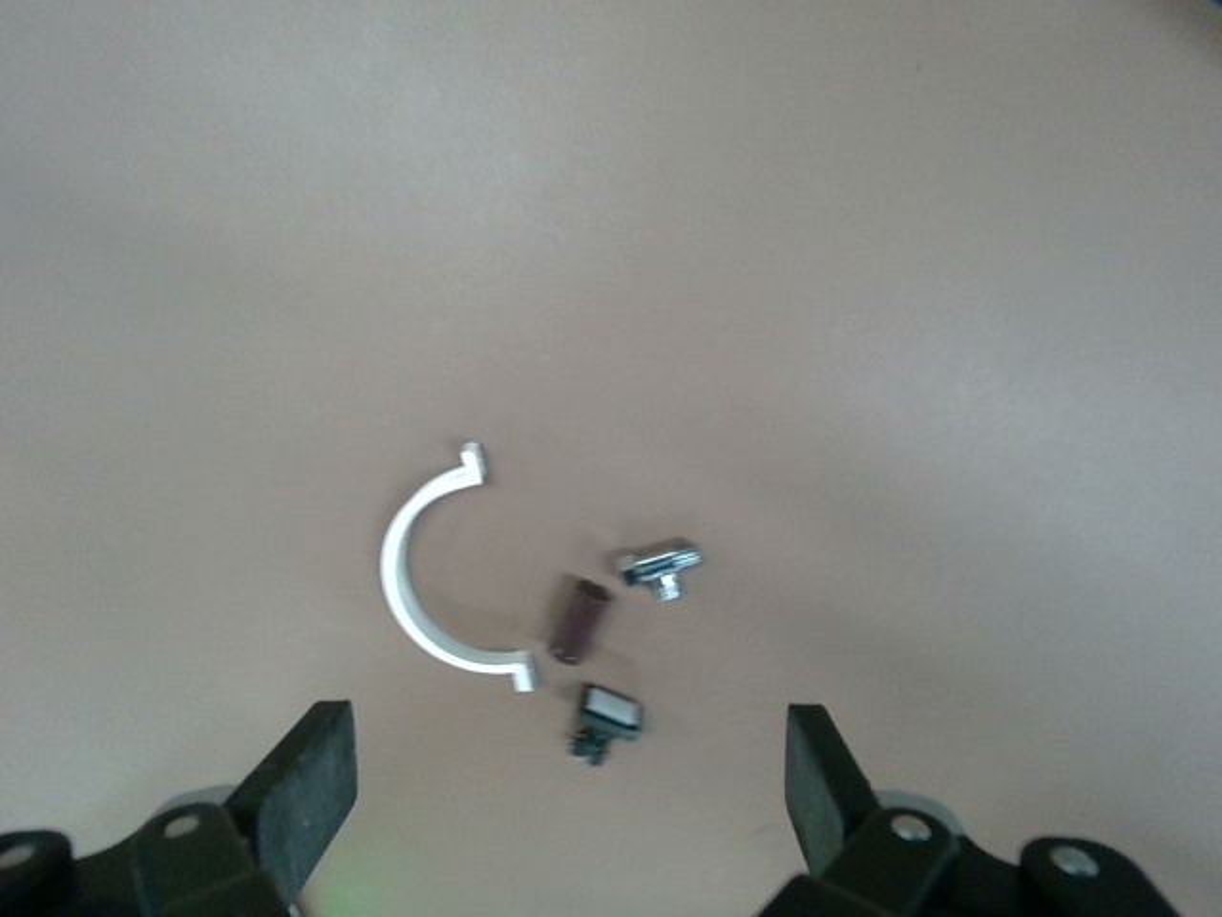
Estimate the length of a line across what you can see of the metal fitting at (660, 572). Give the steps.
Physical size ≈ 6.0 cm
Edges: (625, 582), (701, 561)
Apparent size = √((701 − 625)² + (582 − 561)²) = 79 px
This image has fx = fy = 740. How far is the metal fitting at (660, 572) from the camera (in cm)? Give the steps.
Depth = focal length × physical size ÷ apparent size = 740 × 6.0 ÷ 79 = 56.2 cm
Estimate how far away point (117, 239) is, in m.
0.528
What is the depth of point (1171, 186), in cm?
50.7
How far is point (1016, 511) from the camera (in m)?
0.563
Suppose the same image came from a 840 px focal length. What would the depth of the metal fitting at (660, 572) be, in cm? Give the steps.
Depth = focal length × physical size ÷ apparent size = 840 × 6.0 ÷ 79 = 63.8 cm
